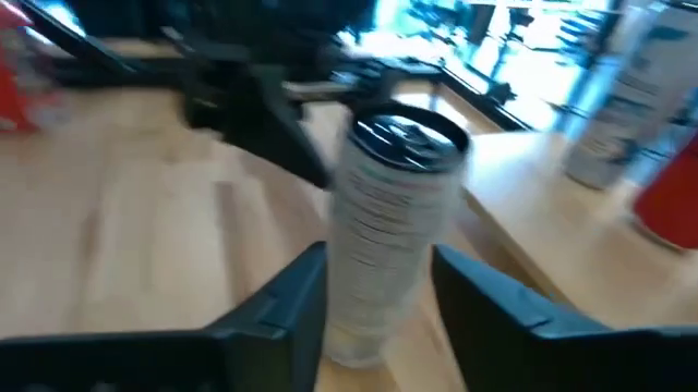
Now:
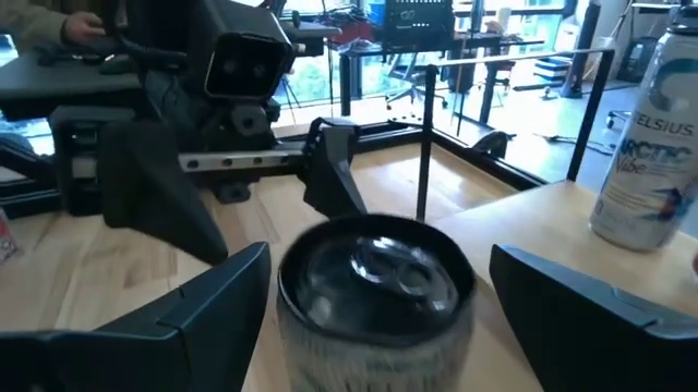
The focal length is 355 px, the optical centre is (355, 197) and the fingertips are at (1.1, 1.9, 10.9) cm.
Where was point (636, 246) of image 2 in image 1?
[591, 184]
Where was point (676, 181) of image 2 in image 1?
[633, 131]
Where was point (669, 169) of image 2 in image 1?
[630, 121]
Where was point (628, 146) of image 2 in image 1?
[607, 100]
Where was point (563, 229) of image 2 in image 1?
[540, 166]
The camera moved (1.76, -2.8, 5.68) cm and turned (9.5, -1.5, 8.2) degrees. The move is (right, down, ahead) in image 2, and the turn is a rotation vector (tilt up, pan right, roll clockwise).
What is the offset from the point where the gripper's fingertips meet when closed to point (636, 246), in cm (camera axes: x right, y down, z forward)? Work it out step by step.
Same point in image 1: (591, 184)
Lens distortion: small
Corrected for the turn = (591, 184) rotated by (-9.5, 1.5, -8.2) degrees = (604, 208)
Disparity in y = 208 - 246 = -38 px
Pixels from centre = 208 - 197 = 11 px
Depth = (focal length · move down - pixels from centre · move ahead) / disparity = (355 · (-2.8) - 11 · 5.68) / (-38) = (-994 - 62.48) / (-38) = -1056.48 / (-38) = 27.8 cm
Right of the camera ≈ 22.3 cm
Down from the camera ≈ 4.0 cm
Offset = (right, down, depth) - fingertips = (22.3, 4.0, 27.8) - (1.1, 1.9, 10.9) = (21.2, 2.1, 16.9) cm
Is that point where the fingertips would close? no
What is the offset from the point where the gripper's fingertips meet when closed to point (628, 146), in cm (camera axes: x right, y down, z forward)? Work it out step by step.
Same point in image 1: (607, 100)
Lens distortion: small
Corrected for the turn = (607, 100) rotated by (-9.5, 1.5, -8.2) degrees = (599, 125)
Disparity in x = 599 - 628 = -29 px
Pixels from centre = 599 - 355 = 244 px
Depth = (focal length · move right - pixels from centre · move ahead) / disparity = (355 · 1.76 - 244 · 5.68) / (-29) = (624.8 - 1385.92) / (-29) = -761.12 / (-29) = 26.2 cm
Right of the camera ≈ 20.4 cm
Down from the camera ≈ -3.8 cm
Offset = (right, down, depth) - fingertips = (20.4, -3.8, 26.2) - (1.1, 1.9, 10.9) = (19.3, -5.7, 15.3) cm
Is that point where the fingertips would close? no
